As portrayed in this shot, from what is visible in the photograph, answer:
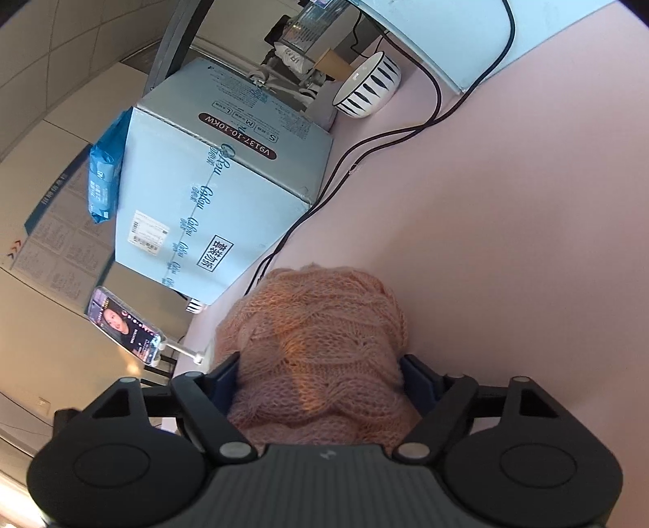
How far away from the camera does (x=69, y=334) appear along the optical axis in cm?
124.6

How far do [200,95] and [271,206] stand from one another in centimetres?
18.5

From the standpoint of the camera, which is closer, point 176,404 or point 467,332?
point 176,404

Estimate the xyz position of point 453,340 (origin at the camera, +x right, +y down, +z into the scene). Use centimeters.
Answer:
(6.3, 3.7, 13.6)

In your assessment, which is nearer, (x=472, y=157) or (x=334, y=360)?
(x=334, y=360)

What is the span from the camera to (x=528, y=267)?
0.118 metres

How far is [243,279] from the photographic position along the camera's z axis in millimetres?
524

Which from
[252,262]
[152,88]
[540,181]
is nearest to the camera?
[540,181]

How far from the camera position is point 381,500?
39 mm

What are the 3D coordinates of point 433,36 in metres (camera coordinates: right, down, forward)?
(0.084, -0.181, 0.178)

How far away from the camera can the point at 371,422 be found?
0.304ft

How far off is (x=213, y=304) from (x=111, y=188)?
14.59 inches

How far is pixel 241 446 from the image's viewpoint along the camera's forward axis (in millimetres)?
55

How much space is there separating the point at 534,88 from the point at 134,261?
2.375 feet

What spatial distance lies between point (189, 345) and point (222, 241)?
1.241 ft

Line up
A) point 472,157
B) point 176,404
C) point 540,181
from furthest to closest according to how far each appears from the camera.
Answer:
1. point 472,157
2. point 540,181
3. point 176,404

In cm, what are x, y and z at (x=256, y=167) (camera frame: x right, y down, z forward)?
(-8.1, -11.6, 34.7)

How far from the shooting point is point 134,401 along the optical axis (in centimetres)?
6.4

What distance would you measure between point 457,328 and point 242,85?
442mm

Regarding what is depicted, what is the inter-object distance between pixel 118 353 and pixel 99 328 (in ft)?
4.229

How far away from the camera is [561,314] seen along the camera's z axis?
0.311ft

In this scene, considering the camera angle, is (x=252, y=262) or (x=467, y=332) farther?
(x=252, y=262)

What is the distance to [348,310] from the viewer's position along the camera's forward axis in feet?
0.388
